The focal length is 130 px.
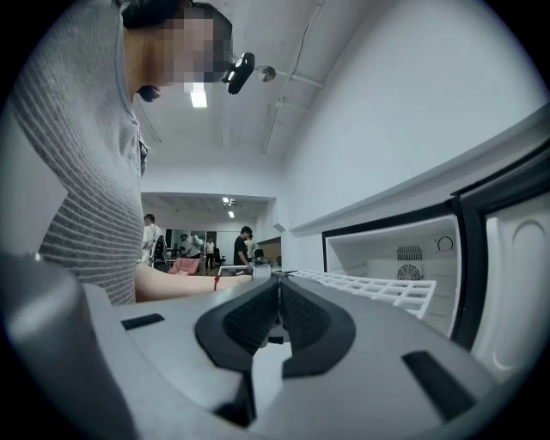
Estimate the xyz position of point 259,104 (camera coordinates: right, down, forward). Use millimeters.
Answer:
(-287, -1622, 1551)

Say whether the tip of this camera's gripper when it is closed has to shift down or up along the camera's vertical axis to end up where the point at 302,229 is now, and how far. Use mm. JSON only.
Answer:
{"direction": "down", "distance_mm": 129}

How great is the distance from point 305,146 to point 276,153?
0.932 meters

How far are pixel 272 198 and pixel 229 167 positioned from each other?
970 mm

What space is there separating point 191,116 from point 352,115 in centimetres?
227.2

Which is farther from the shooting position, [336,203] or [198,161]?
[198,161]

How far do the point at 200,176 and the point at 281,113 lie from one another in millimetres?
1632

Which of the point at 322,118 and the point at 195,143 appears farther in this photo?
the point at 195,143

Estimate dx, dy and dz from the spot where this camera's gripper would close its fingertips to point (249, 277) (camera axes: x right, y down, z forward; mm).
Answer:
(-41, 47, 94)

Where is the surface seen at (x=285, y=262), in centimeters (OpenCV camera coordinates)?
(10.9, 73.8, 200.5)

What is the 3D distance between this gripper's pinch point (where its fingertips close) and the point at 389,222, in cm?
26.4

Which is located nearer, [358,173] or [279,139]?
[358,173]

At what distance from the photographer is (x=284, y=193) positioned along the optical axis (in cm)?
233.0

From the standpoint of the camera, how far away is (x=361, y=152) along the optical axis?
81.6 cm

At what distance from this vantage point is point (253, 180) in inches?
87.70

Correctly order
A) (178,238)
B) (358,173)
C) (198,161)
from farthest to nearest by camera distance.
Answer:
(178,238) → (198,161) → (358,173)

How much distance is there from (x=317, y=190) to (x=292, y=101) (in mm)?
1287

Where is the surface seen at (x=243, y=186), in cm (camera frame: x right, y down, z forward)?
(-59.9, -49.6, 215.5)

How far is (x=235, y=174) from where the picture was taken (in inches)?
85.07

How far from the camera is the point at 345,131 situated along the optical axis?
94.0 centimetres

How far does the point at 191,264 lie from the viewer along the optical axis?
243.1cm

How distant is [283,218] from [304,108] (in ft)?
5.571

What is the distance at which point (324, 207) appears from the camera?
4.155 ft

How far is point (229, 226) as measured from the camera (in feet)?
14.095

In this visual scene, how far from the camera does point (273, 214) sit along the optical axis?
2338 millimetres

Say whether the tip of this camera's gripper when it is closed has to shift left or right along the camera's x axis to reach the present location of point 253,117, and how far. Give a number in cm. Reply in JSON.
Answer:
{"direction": "left", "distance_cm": 39.0}

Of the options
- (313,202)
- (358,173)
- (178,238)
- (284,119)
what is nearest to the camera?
(358,173)
